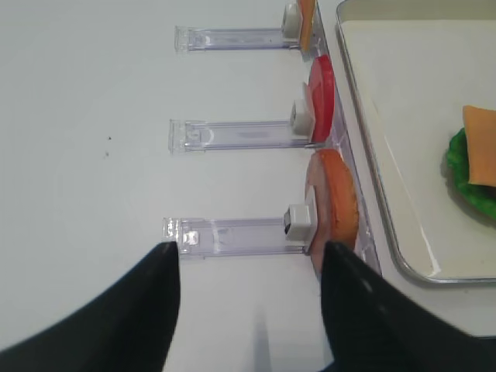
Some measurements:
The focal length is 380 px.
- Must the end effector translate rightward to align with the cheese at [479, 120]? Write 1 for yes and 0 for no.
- 1
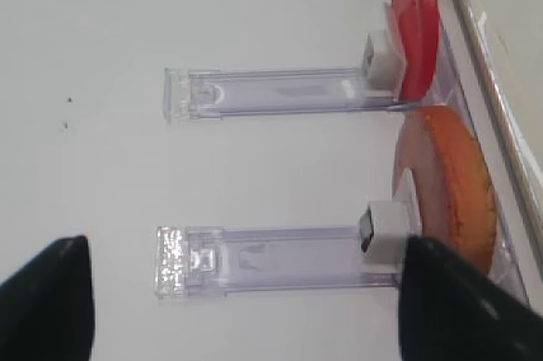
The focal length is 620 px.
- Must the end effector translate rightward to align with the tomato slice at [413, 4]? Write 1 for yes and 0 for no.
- 1
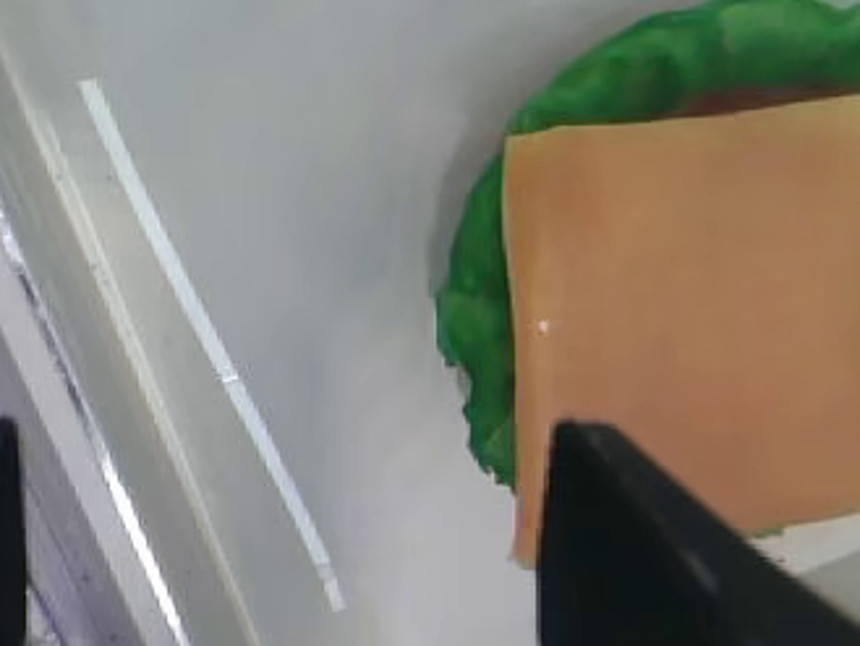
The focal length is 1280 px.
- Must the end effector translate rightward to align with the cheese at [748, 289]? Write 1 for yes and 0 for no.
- 1
